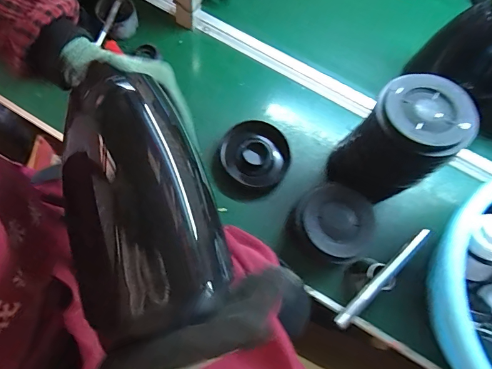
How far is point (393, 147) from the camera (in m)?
0.49
